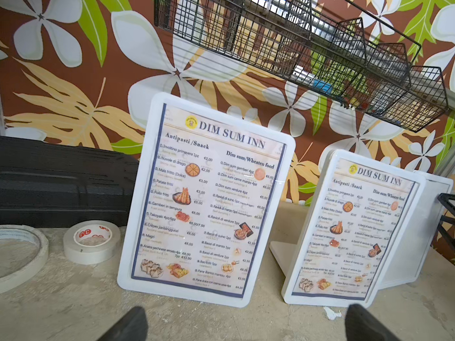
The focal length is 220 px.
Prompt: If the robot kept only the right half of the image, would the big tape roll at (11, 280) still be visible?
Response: no

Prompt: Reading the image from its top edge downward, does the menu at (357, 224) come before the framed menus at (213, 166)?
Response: no

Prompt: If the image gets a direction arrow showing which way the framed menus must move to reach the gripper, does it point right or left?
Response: right

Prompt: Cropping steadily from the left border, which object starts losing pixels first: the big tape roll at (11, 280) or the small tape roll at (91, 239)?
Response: the big tape roll

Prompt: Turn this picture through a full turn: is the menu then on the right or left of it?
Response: right

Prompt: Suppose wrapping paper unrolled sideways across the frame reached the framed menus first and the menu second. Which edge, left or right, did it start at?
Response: left

